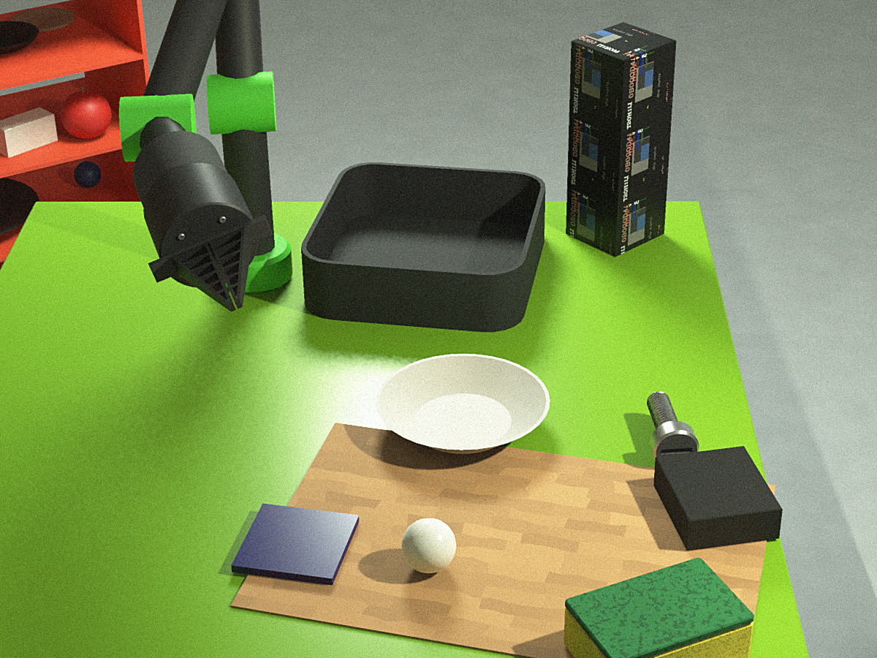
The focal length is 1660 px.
Find the real distance, not the image one, between the box at pixel column 619, row 137 and the point at column 218, row 147. Report lengths in m.

1.93

how far between the ball at pixel column 428, row 545 and the bolt at pixel column 669, row 428
Report lengths in m.

0.24

What is the depth separation between the bolt at pixel column 669, row 428 and the point at column 538, row 309, the farther of the two, in m?

0.24

delta depth the point at column 484, row 129 vs the box at pixel column 619, row 137, in m?

1.87

Judging from the image, how far is the point at column 538, row 309 from the point at column 484, row 129, in m?

1.94

Give me the depth of the point at column 390, row 222. Report lengths in m.

1.73

